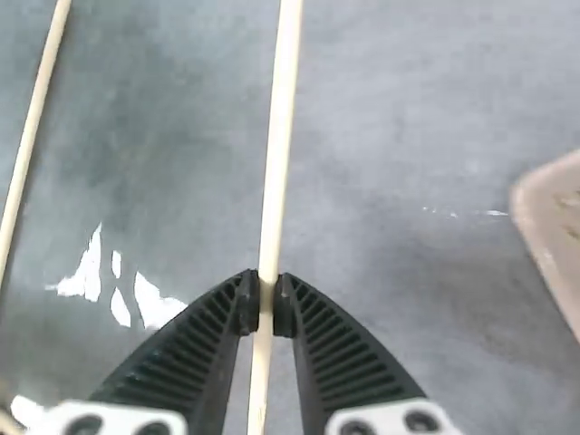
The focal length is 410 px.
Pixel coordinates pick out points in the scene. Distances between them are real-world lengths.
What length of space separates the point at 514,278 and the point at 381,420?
16.5cm

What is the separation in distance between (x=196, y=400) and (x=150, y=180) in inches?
6.16

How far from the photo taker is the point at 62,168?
0.217m

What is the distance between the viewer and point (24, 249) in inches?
8.46

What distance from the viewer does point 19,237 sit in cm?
21.5

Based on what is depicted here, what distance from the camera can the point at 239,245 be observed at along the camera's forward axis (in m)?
0.213

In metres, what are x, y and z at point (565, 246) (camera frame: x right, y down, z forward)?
(0.122, 0.013, 0.188)

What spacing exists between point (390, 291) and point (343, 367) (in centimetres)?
12.5

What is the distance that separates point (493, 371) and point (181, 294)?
0.533 ft

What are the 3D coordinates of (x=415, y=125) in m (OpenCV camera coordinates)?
(0.061, -0.048, 0.214)

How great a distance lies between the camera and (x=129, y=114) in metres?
0.218

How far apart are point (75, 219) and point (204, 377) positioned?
0.540ft

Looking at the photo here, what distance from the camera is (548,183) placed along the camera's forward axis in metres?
0.202

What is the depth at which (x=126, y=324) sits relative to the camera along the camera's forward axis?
0.693 ft

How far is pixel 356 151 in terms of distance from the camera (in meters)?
0.214

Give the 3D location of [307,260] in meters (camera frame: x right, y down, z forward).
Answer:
(0.004, 0.022, 0.211)

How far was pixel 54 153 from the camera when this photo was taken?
21.8 centimetres

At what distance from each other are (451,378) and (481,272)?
0.055 metres
